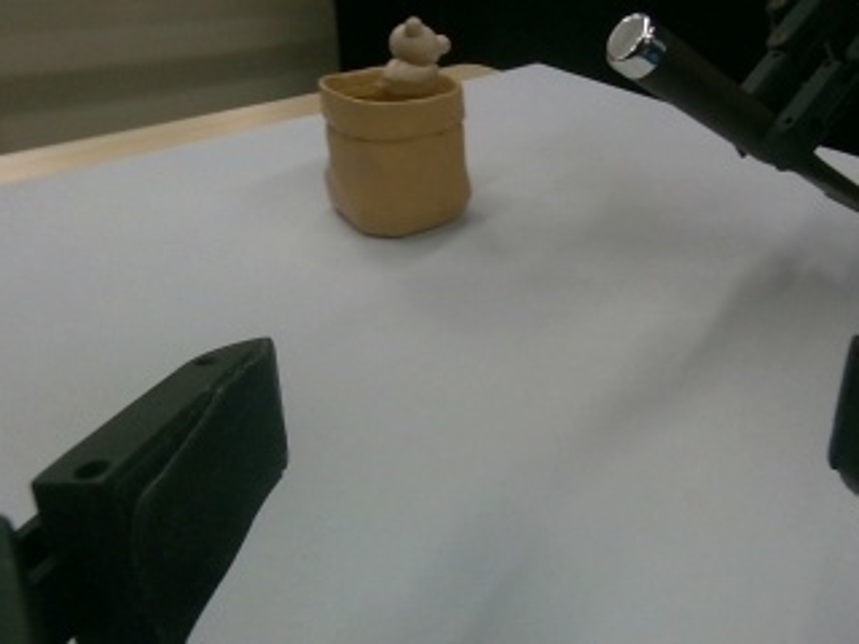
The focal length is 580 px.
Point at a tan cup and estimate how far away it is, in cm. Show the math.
Location: (395, 138)
Endpoints: (332, 155), (463, 146)
Apparent size = √((463 − 332)² + (155 − 146)²) = 131 px
Real size ≈ 7.1 cm
Depth = focal length × real size ÷ apparent size = 580 × 7.1 ÷ 131 = 31.4 cm
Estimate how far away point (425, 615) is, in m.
0.168
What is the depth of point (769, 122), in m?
0.231
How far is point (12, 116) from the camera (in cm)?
117.6
